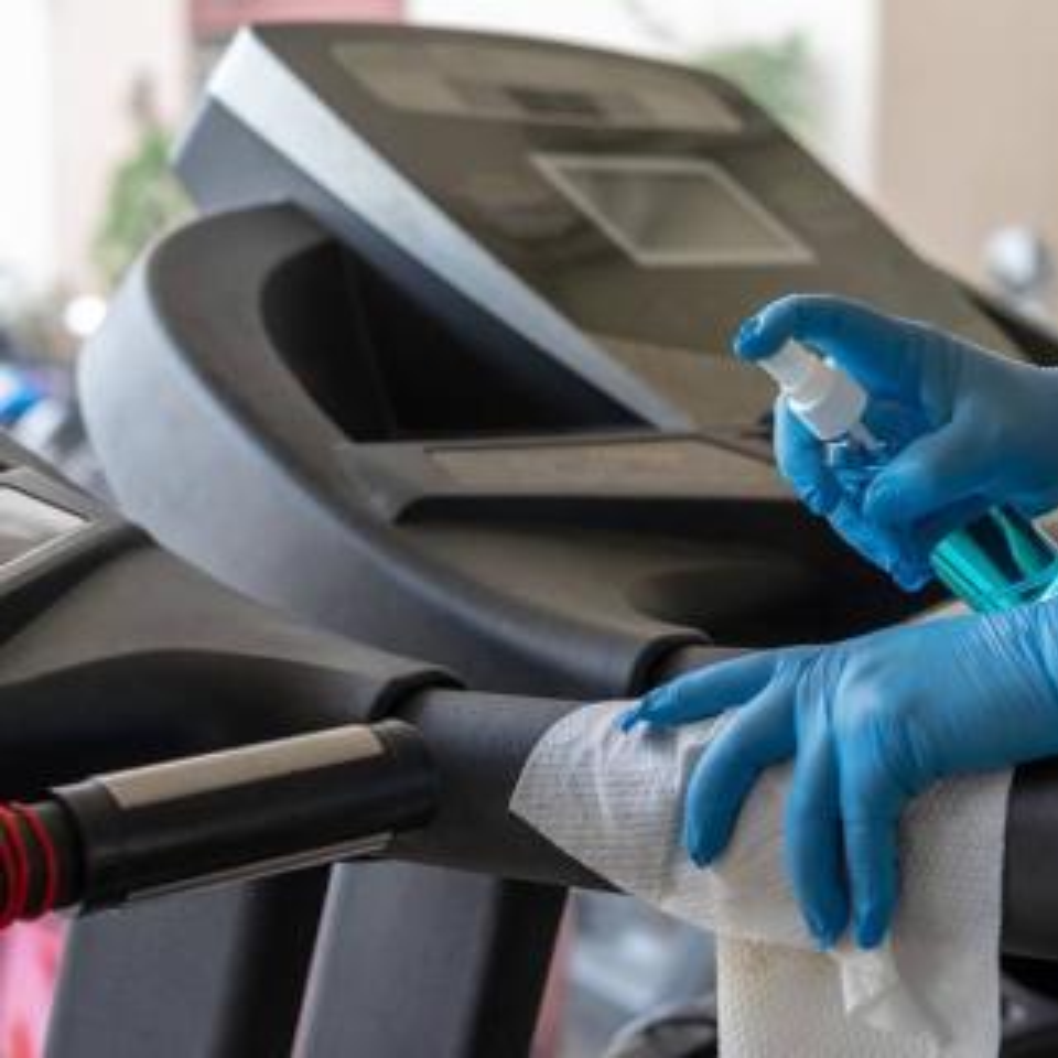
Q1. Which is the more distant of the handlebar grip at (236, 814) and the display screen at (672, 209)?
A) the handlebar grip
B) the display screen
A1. B)

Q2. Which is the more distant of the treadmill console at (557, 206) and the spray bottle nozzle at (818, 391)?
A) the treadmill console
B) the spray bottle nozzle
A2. A)

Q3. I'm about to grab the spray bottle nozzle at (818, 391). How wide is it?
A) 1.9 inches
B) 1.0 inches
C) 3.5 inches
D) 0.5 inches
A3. B)

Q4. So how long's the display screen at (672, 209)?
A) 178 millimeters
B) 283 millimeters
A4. A)

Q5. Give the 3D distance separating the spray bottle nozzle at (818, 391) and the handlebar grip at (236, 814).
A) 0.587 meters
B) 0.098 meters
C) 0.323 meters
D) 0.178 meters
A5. C)

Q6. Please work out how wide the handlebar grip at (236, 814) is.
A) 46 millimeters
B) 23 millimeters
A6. A)

